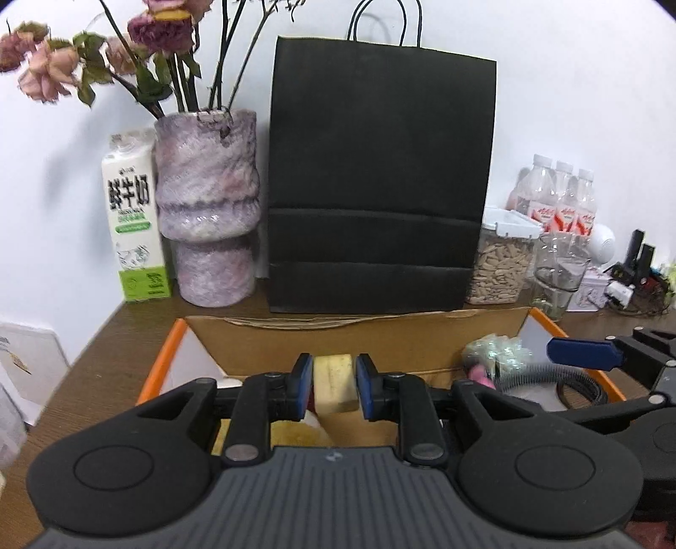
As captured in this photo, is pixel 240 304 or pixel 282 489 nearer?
pixel 282 489

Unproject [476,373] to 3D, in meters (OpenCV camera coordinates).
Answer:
(0.123, 0.079, 0.249)

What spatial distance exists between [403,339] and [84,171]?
0.56 metres

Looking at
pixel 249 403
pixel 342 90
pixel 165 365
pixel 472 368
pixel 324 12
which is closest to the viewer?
pixel 249 403

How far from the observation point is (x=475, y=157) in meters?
0.31

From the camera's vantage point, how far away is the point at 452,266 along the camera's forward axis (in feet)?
1.24

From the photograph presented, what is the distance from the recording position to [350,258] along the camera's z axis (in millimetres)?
370

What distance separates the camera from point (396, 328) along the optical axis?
0.26 meters

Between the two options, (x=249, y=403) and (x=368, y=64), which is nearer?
(x=249, y=403)

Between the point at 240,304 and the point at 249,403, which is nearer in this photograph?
the point at 249,403

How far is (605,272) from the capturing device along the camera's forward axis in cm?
47.6

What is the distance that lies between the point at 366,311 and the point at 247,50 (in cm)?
39.5

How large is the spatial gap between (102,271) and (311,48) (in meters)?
0.51

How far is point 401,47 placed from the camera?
271 mm

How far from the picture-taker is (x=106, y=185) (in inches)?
12.21

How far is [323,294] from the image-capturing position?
1.264 feet

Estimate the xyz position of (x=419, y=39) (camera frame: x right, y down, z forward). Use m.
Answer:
(0.111, -0.321, 0.313)

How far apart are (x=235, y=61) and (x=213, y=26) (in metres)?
0.08

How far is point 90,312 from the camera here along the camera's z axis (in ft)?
1.66

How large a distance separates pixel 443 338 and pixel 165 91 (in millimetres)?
386

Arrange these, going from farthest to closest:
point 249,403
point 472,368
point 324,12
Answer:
1. point 324,12
2. point 472,368
3. point 249,403

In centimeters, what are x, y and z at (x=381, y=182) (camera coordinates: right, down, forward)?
(5.1, -11.1, 33.5)

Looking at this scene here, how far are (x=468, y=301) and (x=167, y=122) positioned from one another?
17.60 inches
